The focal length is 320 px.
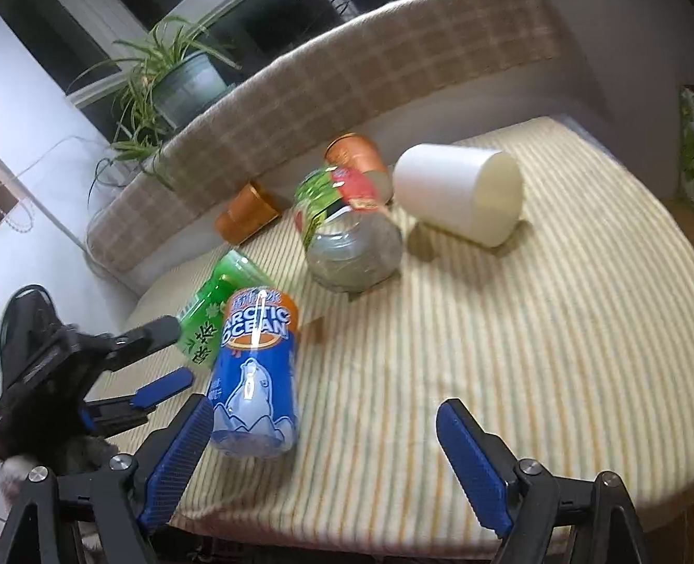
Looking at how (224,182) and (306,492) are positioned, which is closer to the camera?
(306,492)

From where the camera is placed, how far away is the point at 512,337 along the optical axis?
0.613 feet

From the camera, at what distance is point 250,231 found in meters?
0.45

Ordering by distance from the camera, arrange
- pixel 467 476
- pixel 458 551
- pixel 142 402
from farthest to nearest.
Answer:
pixel 142 402 → pixel 458 551 → pixel 467 476

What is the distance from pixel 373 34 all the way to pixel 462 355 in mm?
364

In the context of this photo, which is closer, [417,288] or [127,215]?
[417,288]

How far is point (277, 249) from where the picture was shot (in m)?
0.40

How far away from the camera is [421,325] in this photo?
0.750 feet

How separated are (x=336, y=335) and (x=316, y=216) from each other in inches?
3.81

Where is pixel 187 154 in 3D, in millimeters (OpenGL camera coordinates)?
(-236, 199, -416)

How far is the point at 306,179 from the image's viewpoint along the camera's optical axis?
0.29 meters

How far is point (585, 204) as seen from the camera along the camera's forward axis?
0.21 m

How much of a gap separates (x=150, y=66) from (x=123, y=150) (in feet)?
0.63

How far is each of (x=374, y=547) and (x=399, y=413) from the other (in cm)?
8.9

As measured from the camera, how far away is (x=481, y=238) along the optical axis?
225 millimetres

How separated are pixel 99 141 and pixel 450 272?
0.91 m

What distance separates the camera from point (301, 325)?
0.29 m

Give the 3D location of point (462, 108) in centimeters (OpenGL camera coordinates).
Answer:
(15.8, 23.4, -36.5)

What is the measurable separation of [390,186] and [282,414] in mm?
253

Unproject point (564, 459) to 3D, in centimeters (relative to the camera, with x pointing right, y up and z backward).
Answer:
(12.1, -9.2, -12.4)

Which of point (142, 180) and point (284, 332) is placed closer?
point (284, 332)

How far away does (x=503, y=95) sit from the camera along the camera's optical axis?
0.34m

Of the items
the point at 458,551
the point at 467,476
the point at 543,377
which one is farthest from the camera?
the point at 543,377
